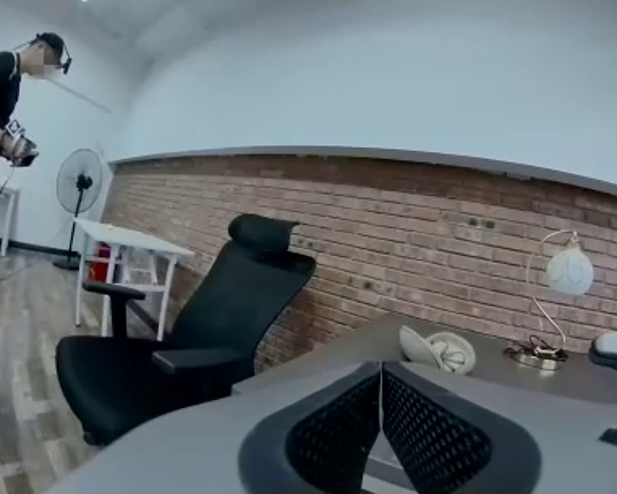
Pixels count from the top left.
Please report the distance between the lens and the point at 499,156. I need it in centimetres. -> Looks like 69.7 cm.
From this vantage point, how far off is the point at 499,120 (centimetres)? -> Approximately 70.1 cm.
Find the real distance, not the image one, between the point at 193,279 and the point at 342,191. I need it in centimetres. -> About 123.9 cm.
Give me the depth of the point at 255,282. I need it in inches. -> It's about 41.3 in away.
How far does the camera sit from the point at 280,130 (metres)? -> 1.332 m or so.
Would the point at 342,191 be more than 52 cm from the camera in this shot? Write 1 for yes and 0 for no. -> 1
